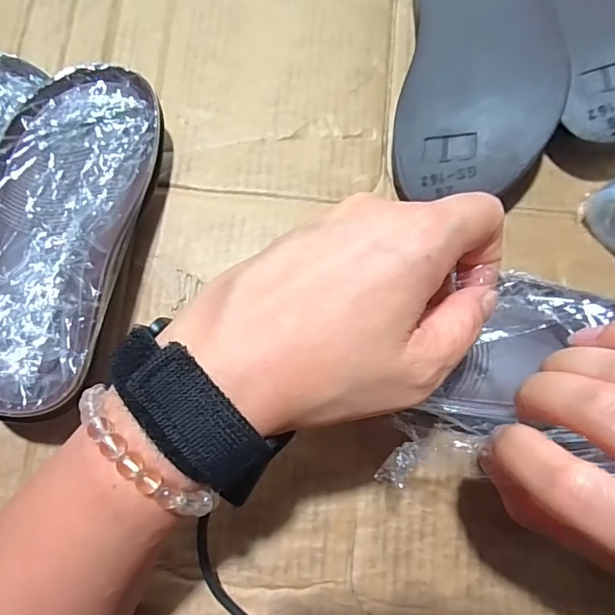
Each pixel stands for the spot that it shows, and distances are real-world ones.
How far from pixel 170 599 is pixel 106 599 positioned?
0.093 metres

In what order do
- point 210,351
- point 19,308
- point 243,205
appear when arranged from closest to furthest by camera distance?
1. point 210,351
2. point 19,308
3. point 243,205

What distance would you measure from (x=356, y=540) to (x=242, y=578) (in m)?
0.063

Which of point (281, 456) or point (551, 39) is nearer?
point (281, 456)

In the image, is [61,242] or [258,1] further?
[258,1]

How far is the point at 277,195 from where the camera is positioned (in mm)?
298

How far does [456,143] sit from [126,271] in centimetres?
20.3

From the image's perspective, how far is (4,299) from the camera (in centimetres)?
22.2

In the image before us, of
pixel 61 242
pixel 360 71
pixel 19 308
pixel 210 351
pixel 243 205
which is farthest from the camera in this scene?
pixel 360 71

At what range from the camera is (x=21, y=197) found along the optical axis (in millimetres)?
243

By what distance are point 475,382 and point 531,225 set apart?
4.31 inches

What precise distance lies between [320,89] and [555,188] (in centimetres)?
15.5

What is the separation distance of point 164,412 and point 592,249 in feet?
0.897

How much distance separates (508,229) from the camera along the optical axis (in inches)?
12.08

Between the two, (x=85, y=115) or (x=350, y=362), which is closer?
(x=350, y=362)

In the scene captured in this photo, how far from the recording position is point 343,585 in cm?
24.4

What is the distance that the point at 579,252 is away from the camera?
1.003ft

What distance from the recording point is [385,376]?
0.159 meters

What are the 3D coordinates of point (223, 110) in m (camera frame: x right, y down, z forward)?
(-0.057, -0.124, 0.315)

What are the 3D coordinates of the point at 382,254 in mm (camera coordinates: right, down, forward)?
(22, -16, 158)

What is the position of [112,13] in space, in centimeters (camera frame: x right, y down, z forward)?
(-13.5, -19.7, 32.9)

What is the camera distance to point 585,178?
1.053 ft

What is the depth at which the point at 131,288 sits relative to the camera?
27.7 centimetres
